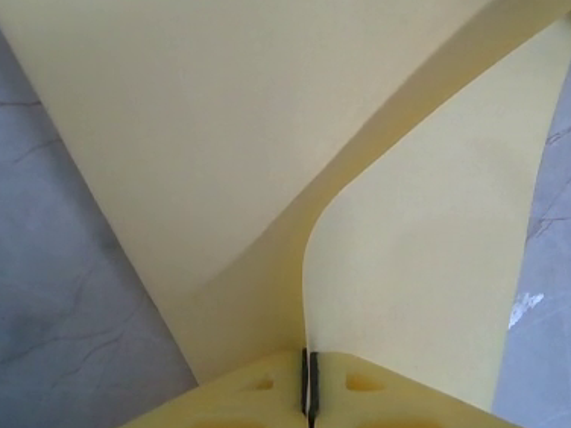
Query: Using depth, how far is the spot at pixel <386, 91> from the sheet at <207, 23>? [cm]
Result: 3.3 cm
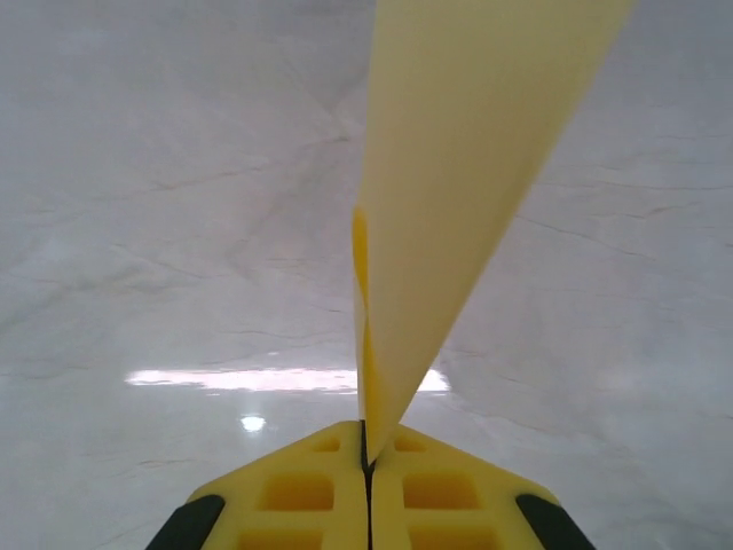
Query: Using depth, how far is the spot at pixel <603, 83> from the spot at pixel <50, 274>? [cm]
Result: 31.0 cm
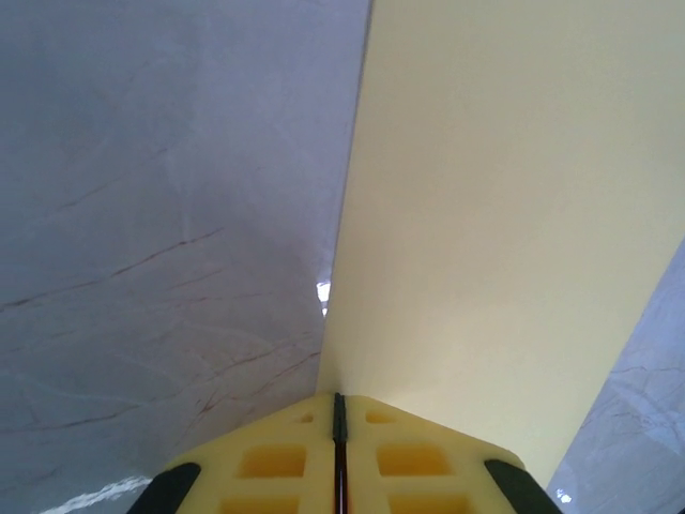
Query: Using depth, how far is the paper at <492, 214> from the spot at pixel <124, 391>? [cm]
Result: 8.1 cm
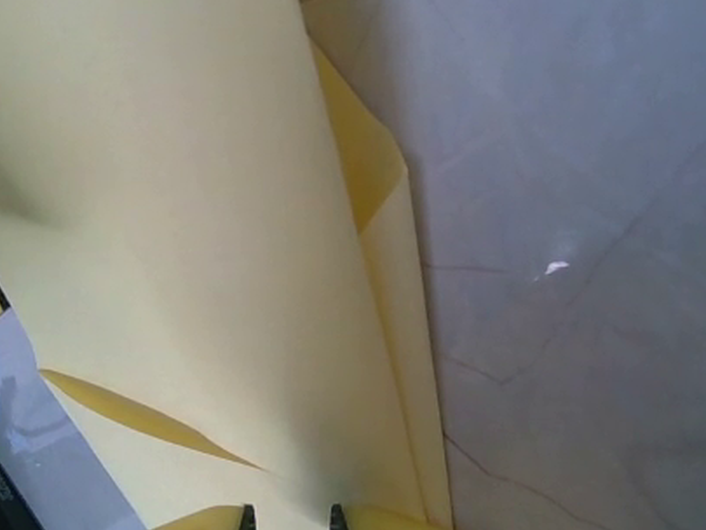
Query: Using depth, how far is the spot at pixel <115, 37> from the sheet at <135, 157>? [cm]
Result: 1.4 cm
